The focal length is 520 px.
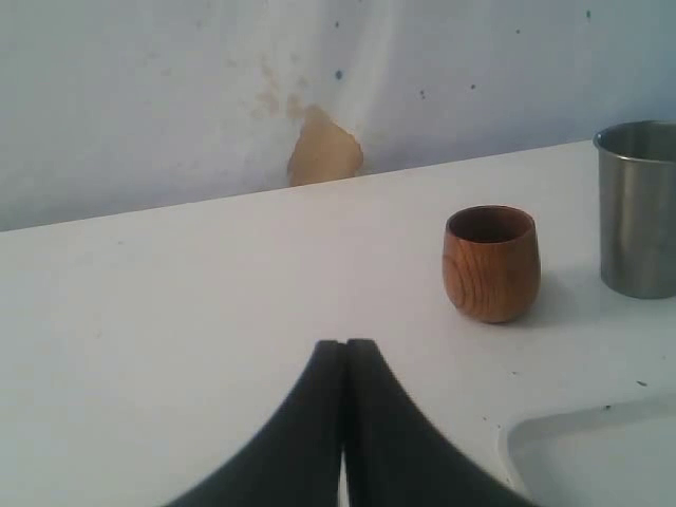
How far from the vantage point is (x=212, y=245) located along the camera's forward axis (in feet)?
1.996

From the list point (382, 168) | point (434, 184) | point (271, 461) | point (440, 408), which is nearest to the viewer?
point (271, 461)

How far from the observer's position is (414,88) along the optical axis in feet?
2.353

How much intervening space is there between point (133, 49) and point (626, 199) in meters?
0.590

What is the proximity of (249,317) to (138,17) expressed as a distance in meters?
0.425

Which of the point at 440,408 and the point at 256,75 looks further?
the point at 256,75

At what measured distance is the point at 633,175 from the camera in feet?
1.190

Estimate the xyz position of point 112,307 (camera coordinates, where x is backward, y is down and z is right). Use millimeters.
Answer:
(-517, 77, -221)

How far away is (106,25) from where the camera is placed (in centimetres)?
65.6

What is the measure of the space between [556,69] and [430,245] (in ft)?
1.176

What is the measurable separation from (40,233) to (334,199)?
400 millimetres

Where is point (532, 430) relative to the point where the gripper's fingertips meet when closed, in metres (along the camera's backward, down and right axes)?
(-0.197, 0.089, 0.117)

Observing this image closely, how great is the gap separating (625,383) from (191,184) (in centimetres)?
60.1

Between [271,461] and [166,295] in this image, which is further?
[166,295]

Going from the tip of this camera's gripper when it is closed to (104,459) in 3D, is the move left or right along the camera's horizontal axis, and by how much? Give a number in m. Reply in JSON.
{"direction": "left", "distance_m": 0.156}

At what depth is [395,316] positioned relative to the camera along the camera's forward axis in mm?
440

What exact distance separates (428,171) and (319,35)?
231 mm

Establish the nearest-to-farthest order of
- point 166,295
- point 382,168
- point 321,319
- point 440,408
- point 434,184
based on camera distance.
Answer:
1. point 440,408
2. point 321,319
3. point 166,295
4. point 434,184
5. point 382,168

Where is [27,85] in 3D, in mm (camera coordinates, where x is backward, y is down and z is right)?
(-680, -188, -399)

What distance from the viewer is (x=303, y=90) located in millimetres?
709

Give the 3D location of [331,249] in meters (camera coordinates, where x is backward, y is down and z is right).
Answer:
(-0.559, 0.021, -0.005)

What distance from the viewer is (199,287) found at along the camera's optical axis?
1.728ft

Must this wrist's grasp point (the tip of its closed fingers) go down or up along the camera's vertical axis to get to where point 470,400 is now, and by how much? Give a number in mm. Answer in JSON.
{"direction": "down", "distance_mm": 82}

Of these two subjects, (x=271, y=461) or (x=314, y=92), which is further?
(x=314, y=92)

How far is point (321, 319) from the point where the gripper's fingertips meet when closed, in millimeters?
336

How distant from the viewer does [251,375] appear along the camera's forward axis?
401 millimetres

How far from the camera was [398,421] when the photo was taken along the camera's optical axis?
0.081 m
